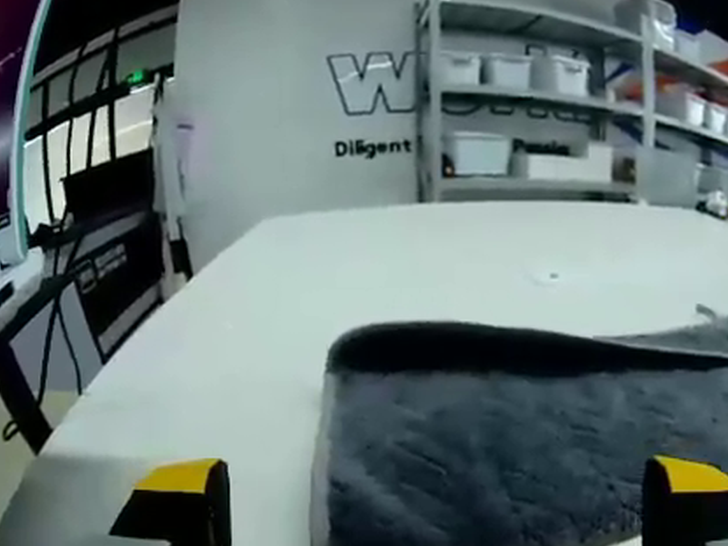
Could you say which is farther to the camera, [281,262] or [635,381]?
[281,262]

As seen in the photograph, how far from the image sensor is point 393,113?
2.41 m

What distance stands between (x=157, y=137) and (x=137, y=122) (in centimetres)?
68.6

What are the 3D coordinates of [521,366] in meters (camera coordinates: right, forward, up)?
(0.097, 0.210, -0.057)

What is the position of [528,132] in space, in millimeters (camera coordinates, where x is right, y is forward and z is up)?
(1179, 2443, 1077)

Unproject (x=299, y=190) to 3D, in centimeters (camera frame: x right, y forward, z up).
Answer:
(-46.0, 252.1, 56.9)

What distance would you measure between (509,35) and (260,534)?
3.00 m

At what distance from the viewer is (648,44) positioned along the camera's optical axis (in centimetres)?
160.8

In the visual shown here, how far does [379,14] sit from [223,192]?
1.62m

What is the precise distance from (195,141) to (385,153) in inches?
52.09

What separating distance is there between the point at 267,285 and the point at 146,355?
18.1cm

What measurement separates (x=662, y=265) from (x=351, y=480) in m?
0.51

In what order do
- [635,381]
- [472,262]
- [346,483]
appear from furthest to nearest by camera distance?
[472,262], [635,381], [346,483]

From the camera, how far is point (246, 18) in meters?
2.06

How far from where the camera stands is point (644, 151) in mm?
1692

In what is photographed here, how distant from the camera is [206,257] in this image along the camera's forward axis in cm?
252.5

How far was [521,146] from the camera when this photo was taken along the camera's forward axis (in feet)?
8.13

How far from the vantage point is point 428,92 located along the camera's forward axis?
2.20 metres

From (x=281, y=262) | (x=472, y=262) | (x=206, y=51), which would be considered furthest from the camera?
(x=206, y=51)

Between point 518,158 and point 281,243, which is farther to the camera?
point 518,158

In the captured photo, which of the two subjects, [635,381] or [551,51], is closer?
[635,381]

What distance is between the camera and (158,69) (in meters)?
2.62

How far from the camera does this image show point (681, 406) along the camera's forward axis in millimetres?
152
